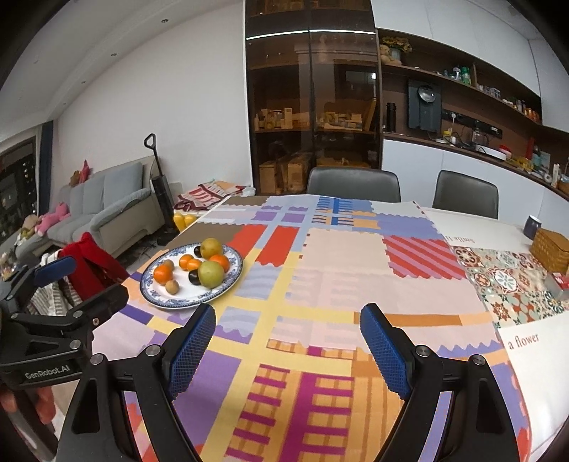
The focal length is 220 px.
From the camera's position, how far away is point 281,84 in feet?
3.86

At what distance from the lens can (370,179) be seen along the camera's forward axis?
0.77 m

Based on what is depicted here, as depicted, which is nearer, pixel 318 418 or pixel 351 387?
pixel 318 418

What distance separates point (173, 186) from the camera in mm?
1948

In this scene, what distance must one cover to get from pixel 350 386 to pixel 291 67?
59.30 inches

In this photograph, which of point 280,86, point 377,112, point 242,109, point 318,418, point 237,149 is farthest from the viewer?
point 237,149

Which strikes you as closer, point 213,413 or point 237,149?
point 213,413

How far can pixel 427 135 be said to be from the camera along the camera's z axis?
1.24 metres

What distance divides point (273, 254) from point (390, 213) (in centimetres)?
41.9

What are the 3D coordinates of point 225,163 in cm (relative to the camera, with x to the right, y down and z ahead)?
(-53.7, -69.8, 173.8)

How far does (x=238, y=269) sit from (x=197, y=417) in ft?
0.89

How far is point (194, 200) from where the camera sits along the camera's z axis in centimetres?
142.5

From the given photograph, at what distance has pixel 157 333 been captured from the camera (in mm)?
276

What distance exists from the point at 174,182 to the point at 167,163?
21.3cm

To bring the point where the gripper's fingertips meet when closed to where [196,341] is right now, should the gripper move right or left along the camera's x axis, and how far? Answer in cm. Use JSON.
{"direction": "left", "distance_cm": 4.3}

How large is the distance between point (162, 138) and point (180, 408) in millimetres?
2248

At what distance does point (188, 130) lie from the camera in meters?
1.63

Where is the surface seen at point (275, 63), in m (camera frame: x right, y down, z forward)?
(-0.076, -1.134, 1.020)

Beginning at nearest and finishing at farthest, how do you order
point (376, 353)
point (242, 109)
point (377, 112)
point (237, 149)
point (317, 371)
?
point (376, 353)
point (317, 371)
point (377, 112)
point (242, 109)
point (237, 149)

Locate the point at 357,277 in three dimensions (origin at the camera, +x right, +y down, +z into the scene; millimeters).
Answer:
(127, 59, 387)

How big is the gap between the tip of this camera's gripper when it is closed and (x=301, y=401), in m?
0.15

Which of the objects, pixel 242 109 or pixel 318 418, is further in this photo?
pixel 242 109

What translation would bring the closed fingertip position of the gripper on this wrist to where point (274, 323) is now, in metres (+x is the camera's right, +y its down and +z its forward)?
(-0.021, 0.077, 0.174)

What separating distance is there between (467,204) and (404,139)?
1.669 ft

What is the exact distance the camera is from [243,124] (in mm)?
1540

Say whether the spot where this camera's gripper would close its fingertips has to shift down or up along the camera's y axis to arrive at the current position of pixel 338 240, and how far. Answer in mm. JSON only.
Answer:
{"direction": "up", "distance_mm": 48}

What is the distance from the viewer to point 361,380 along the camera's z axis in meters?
0.21
